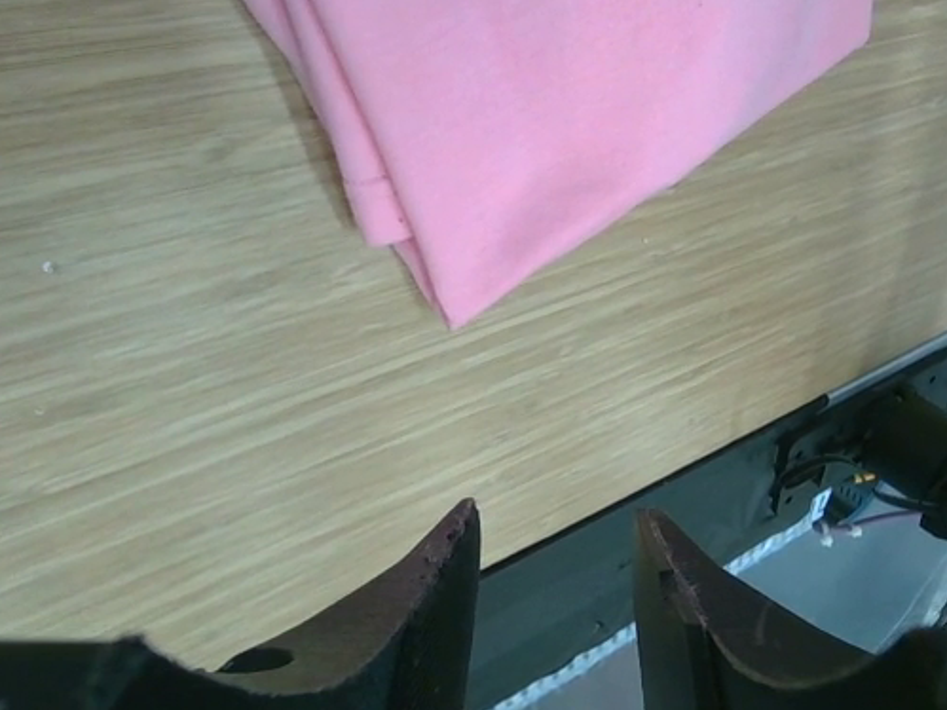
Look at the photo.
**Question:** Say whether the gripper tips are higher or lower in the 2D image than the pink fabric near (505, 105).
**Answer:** lower

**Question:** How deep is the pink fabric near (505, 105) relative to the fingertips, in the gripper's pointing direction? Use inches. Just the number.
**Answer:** 6

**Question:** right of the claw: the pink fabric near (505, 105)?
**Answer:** no

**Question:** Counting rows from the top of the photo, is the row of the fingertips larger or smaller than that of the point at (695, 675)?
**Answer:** smaller

